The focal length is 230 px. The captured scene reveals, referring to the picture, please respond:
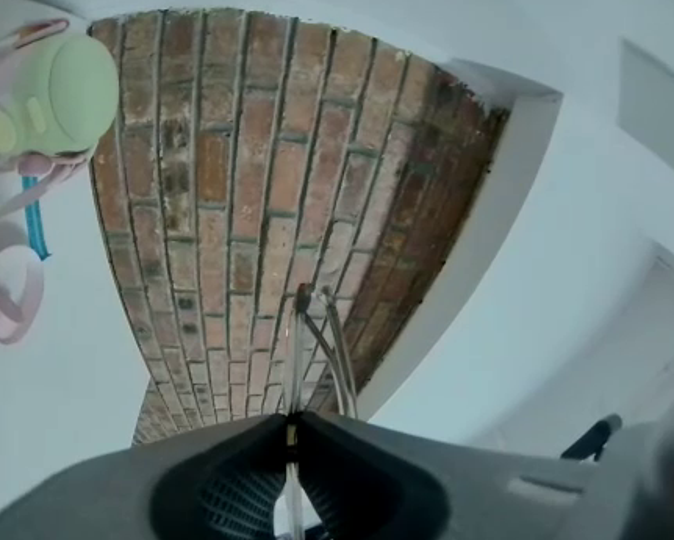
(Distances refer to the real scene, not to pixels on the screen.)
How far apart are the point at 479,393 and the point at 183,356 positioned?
37.29 inches

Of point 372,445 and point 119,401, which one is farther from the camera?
point 119,401

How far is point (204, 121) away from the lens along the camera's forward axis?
0.924ft

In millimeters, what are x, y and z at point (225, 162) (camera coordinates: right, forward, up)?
(-161, 321, 168)

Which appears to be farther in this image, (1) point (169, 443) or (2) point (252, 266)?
(2) point (252, 266)

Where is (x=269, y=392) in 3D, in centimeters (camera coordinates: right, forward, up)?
(-21.5, 69.3, -40.5)

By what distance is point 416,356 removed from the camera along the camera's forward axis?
53.5 cm

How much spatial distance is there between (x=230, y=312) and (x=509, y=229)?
546 millimetres

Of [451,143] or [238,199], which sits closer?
[238,199]

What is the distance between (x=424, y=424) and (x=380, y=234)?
77.4cm

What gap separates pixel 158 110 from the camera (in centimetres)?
24.9

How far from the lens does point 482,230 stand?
411 mm

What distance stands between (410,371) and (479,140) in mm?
521

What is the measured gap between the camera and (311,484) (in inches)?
3.10

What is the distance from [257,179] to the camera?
350 millimetres

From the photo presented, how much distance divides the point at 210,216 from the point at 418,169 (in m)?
0.373

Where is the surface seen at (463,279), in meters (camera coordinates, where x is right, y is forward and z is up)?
(0.244, 0.442, -0.013)

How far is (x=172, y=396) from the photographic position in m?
0.577

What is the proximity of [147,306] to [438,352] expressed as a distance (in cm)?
64.5

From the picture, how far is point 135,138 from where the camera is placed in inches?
9.98

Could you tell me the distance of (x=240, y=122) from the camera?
301 millimetres
